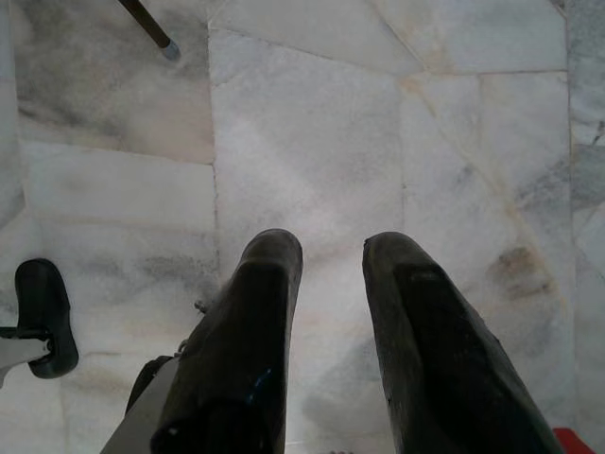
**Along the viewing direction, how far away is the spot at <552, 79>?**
0.691 m

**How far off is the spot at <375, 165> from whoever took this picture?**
0.671 m

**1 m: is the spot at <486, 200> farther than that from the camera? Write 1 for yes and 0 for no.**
0

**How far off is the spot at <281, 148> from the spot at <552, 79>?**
0.514 m

